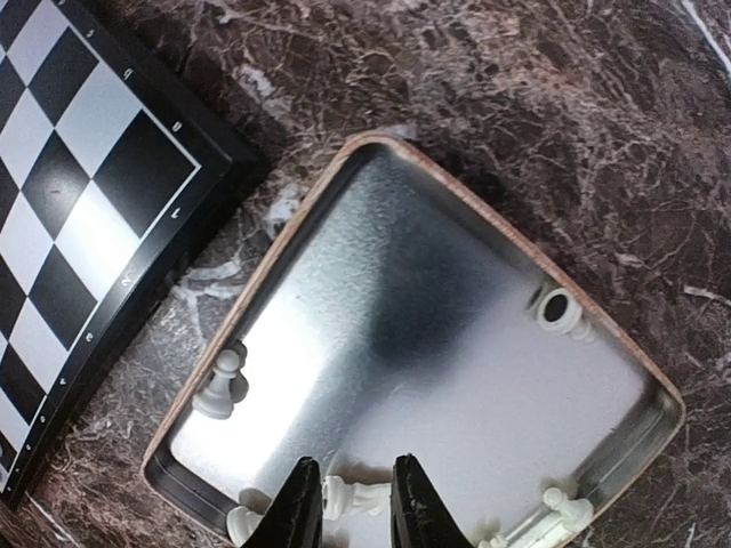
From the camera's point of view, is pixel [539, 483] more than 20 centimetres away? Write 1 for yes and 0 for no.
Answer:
0
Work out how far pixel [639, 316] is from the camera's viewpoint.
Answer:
Around 12.3 centimetres
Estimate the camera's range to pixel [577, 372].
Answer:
Around 12.7 centimetres
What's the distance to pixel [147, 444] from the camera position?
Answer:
Around 15.0 centimetres
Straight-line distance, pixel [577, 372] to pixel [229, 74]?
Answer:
Around 16.7 centimetres
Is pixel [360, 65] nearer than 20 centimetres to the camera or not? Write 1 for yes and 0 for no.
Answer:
1
